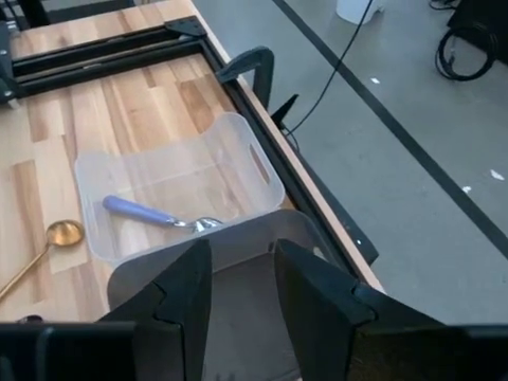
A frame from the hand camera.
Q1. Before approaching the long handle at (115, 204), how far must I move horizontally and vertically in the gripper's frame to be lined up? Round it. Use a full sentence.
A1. To line the gripper up with the long handle at (115, 204) in its own frame, it should move 13cm to the left and 11cm down.

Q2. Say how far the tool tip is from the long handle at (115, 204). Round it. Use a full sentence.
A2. Right now, the long handle at (115, 204) is 34cm from the gripper tips.

